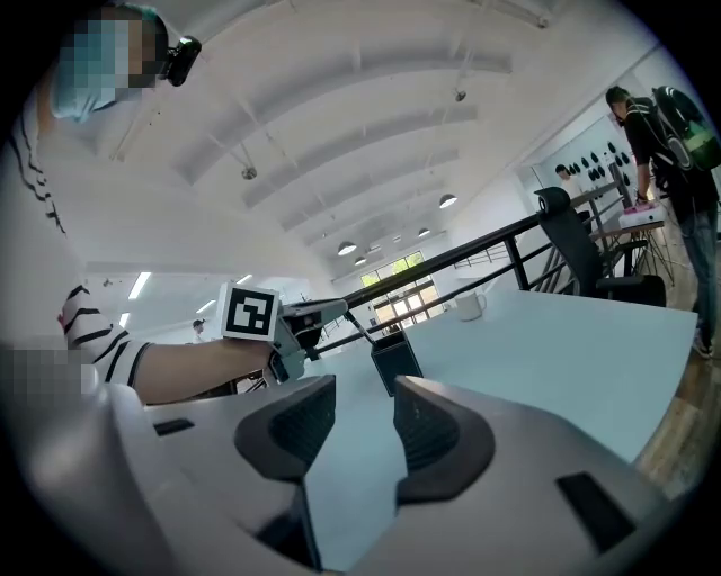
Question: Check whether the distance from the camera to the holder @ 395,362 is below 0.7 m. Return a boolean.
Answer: true

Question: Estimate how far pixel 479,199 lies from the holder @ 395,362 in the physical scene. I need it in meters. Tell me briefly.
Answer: Approximately 6.49 m.

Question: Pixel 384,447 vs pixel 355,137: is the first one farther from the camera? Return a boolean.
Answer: false

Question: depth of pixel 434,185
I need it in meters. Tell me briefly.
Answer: 5.51 m.

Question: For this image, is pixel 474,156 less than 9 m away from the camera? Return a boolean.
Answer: true

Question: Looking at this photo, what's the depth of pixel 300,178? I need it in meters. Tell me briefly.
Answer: Maybe 3.26 m.

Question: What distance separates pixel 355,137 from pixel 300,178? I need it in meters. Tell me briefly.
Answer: Around 1.46 m, point to point.

